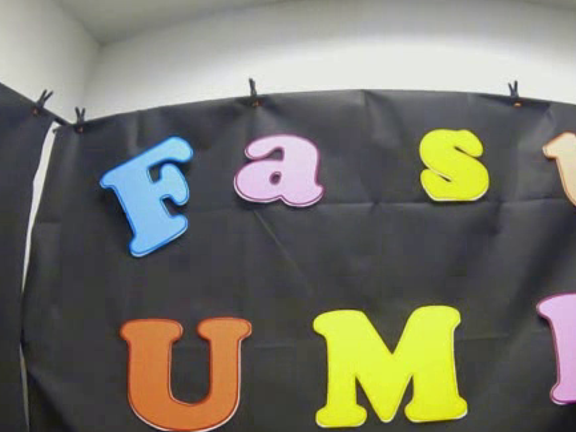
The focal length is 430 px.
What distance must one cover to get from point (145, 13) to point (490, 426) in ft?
8.494

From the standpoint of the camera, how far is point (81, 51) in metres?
1.995

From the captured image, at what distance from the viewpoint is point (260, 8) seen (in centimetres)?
214.5

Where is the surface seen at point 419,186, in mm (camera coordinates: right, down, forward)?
(322, -93, 1024)

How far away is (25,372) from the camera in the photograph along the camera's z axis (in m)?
0.822

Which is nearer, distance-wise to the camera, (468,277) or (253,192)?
(468,277)

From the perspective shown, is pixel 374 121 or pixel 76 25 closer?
pixel 374 121

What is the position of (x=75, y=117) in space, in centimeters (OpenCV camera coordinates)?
(-72.4, -43.0, 133.0)

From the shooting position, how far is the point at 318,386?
2.691 feet

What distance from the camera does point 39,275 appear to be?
0.948 meters

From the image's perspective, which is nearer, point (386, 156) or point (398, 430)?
point (398, 430)

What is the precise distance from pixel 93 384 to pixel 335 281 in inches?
24.66

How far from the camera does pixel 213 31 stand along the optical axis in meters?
2.063

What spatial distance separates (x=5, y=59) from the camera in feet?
4.777

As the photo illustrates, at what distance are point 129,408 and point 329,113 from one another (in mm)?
982

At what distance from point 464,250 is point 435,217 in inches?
4.47

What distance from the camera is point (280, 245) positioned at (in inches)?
39.00

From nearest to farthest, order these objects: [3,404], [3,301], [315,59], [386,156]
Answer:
[3,404] < [3,301] < [386,156] < [315,59]

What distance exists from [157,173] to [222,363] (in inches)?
23.29

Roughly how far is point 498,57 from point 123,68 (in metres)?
1.786

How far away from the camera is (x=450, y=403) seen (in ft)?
2.497

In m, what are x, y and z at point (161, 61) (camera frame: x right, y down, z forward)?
(-0.621, -0.923, 1.984)

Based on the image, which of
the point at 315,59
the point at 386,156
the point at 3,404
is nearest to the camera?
the point at 3,404
